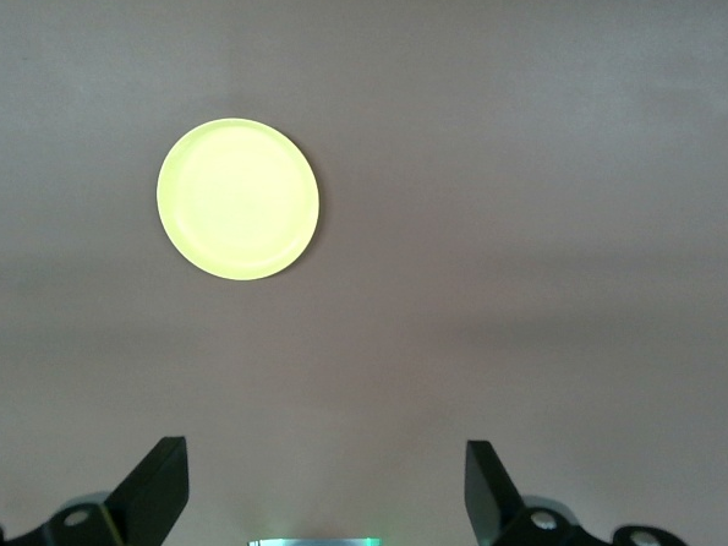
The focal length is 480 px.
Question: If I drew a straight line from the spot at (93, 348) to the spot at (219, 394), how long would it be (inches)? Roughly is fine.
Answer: It comes to 7 inches.

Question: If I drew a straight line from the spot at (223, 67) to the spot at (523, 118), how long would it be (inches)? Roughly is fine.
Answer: It comes to 14 inches.

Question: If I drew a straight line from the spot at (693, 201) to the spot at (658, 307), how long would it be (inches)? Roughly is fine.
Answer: It comes to 5 inches.

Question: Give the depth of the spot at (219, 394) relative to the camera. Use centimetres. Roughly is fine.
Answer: 62 centimetres or so.

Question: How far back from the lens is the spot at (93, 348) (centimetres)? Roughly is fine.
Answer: The spot at (93, 348) sits about 60 centimetres away.

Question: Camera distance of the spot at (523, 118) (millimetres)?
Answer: Looks like 547 millimetres.

